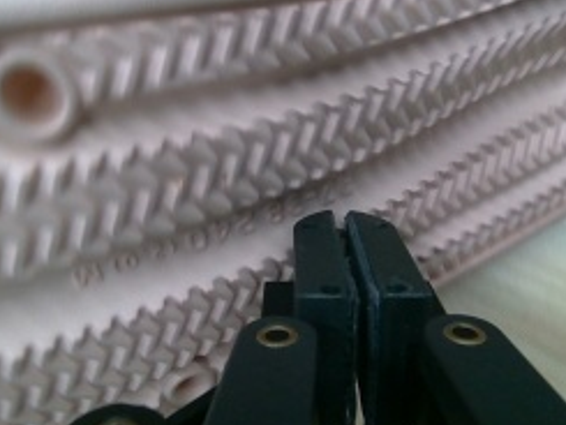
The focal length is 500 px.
depth of the surface at (181, 248):
10.0 cm
depth of the surface at (453, 116):
12.6 cm
depth of the pink slipper at (190, 160):
9.0 cm
depth of the surface at (70, 336):
9.3 cm
